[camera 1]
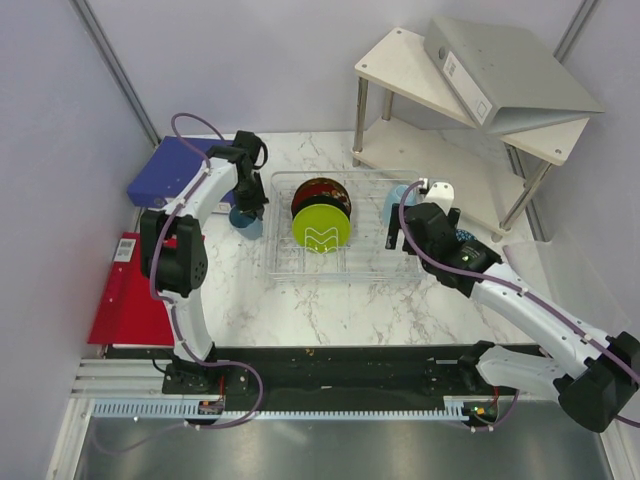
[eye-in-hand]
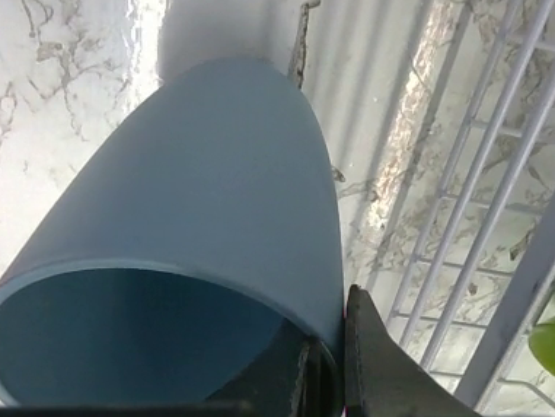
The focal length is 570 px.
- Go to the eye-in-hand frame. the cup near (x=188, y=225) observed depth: 110 millimetres
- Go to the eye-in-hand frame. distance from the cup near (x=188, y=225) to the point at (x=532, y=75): 153 millimetres
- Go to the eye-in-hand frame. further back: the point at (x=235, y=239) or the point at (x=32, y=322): the point at (x=32, y=322)
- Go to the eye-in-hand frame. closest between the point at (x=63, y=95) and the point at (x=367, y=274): the point at (x=63, y=95)
